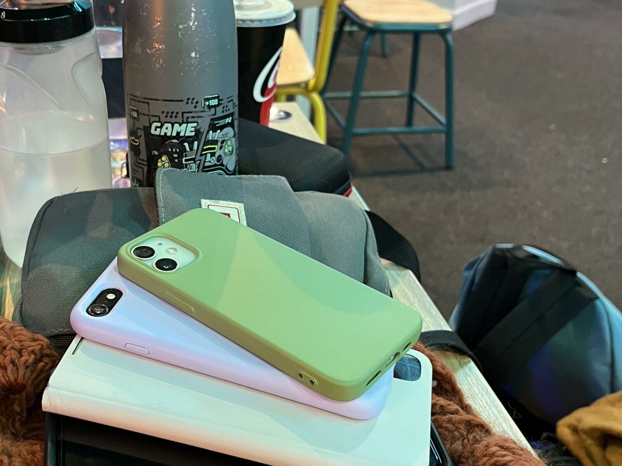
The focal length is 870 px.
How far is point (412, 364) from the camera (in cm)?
40.2
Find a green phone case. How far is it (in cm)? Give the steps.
Position in the image: (278, 304)
Edges: (136, 239), (397, 358)
Apparent size = sqrt((397 - 136)^2 + (358 - 239)^2) = 287 px
Physical size ≈ 12.9 cm
Distance = focal length * physical size / apparent size = 870 * 12.9 / 287 = 39.1 cm
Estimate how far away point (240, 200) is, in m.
0.476
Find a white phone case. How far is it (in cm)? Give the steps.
Position in the image: (201, 348)
Edges: (80, 301), (378, 413)
Apparent size = sqrt((378 - 80)^2 + (413 - 301)^2) = 318 px
Physical size ≈ 14.0 cm
Distance = focal length * physical size / apparent size = 870 * 14.0 / 318 = 38.3 cm
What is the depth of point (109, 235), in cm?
45.6
